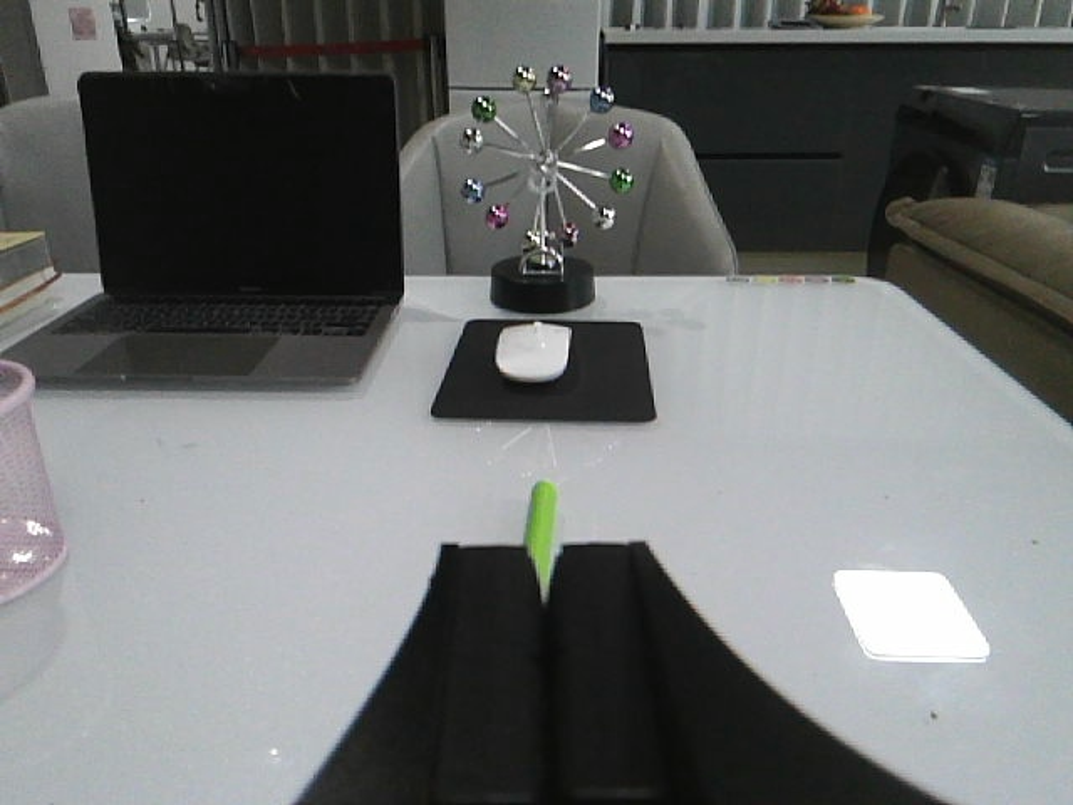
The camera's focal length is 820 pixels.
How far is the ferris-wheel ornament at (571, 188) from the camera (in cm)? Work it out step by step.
Physical size ≈ 16.6 cm
Edge pixels: (460, 188), (632, 188)
Size in the image = 632 - 460 = 172 px
Distance from the camera = focal length · physical size / size in the image = 820 · 16.6 / 172 = 79.1 cm
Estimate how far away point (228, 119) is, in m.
0.784
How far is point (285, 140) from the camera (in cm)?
78.7
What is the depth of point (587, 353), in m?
0.702
